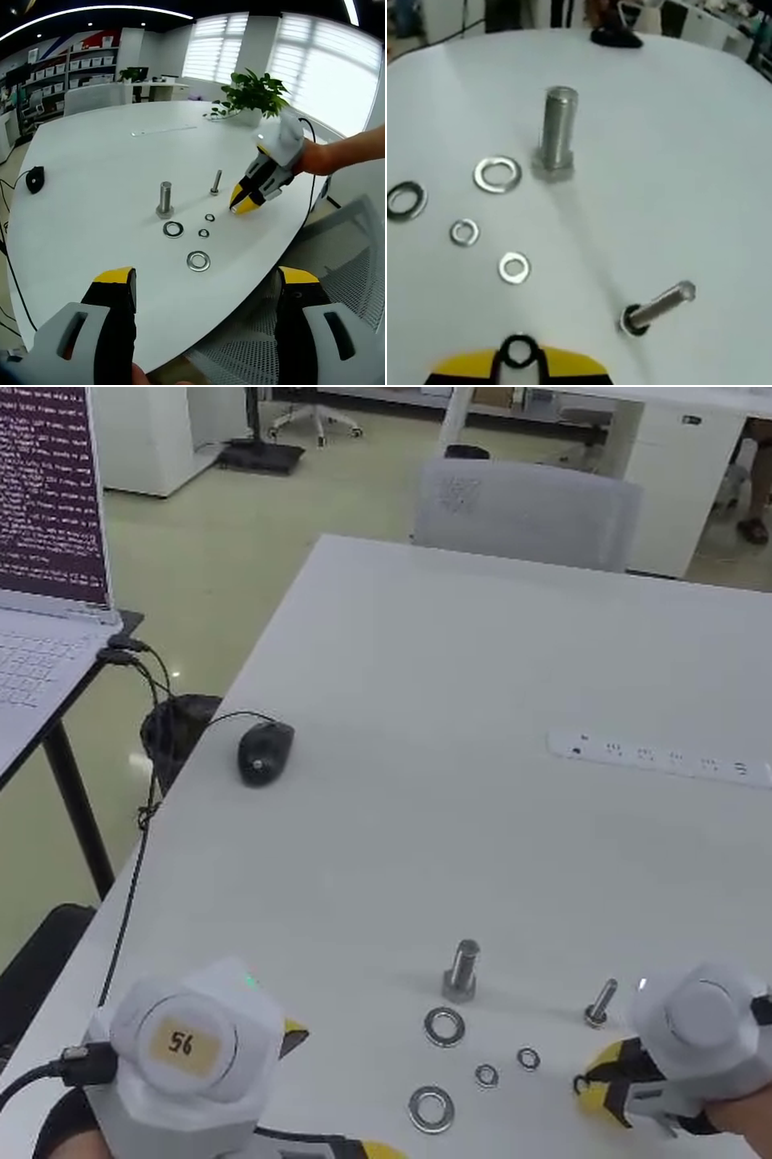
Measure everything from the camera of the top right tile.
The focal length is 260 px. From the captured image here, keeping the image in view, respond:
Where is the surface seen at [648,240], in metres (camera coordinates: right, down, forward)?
(0.049, 0.031, 0.179)

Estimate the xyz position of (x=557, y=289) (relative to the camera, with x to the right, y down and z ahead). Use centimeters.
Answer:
(-1.1, 5.5, 14.4)

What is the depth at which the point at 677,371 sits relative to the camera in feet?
0.41

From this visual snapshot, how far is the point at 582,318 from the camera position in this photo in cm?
13.6

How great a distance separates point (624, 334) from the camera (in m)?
0.14

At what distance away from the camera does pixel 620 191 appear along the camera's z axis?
7.92 inches

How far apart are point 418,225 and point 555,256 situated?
0.09 metres

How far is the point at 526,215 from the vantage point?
172mm

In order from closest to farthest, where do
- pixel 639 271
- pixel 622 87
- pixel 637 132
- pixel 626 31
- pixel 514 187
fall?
1. pixel 639 271
2. pixel 514 187
3. pixel 637 132
4. pixel 622 87
5. pixel 626 31

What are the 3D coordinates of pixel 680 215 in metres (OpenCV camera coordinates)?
(0.082, 0.015, 0.200)

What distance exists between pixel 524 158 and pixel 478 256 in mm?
90

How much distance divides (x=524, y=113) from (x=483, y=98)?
0.05m

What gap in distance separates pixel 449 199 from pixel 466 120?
0.10 metres

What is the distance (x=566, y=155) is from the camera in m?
0.18

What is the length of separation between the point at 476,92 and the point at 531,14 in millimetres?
2075

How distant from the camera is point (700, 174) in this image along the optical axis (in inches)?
9.43

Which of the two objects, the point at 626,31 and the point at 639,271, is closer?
the point at 639,271

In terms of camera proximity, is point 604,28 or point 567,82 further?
point 604,28

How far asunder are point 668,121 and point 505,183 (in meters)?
0.20

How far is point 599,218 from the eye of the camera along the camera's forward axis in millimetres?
181

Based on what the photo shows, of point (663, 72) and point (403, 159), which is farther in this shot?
point (663, 72)

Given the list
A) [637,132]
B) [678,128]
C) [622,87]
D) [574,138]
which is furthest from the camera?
[622,87]

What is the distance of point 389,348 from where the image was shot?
9.8cm
